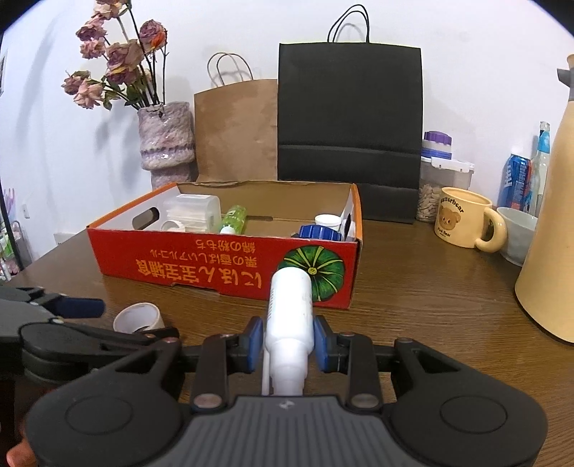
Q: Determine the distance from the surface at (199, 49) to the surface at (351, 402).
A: 0.726 m.
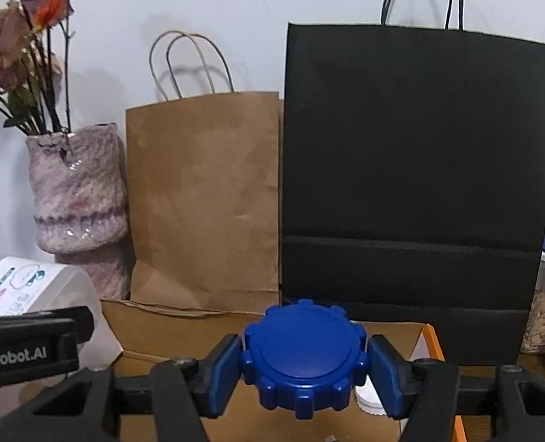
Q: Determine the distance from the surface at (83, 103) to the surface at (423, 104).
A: 0.466 m.
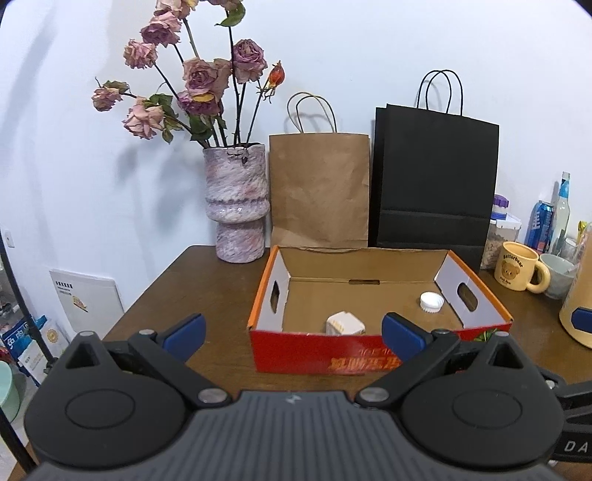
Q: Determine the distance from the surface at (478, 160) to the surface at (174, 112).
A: 0.630 m.
